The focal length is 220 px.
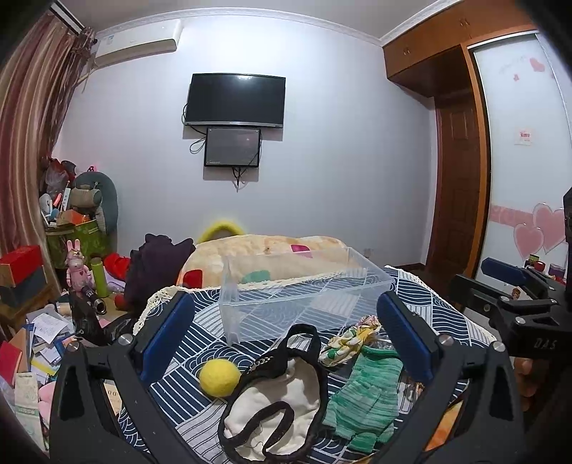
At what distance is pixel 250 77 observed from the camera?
4.445 feet

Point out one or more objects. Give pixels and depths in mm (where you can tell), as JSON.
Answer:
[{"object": "TV", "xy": [235, 100], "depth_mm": 1378}, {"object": "wooden door", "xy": [457, 199], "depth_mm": 1708}, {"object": "blue patterned cloth", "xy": [200, 321], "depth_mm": 319}, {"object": "green knit glove", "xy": [364, 389], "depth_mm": 157}, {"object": "clear plastic bin", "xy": [296, 292]}, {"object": "floral scrunchie", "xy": [352, 337]}]

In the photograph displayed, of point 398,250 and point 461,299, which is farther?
point 398,250

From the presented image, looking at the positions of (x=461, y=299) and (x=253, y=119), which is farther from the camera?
(x=253, y=119)

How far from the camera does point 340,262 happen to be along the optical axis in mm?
451

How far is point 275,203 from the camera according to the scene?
1.694 metres

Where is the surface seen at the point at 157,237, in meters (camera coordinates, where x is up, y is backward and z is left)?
(-0.028, -0.861, 0.577)

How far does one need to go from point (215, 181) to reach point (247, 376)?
1.545m

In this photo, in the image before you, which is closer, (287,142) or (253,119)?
(253,119)

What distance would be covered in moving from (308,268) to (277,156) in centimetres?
134.2

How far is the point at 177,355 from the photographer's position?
240 mm

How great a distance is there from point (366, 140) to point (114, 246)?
7.724ft

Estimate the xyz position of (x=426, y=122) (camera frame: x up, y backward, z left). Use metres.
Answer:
(1.234, -1.895, -1.584)

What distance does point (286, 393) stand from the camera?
159 mm

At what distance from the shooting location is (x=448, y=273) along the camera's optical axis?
1832 mm

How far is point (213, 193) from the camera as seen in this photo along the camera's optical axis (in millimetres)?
1563

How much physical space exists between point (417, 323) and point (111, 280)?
115.5cm

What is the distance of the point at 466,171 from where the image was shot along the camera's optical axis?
1559mm
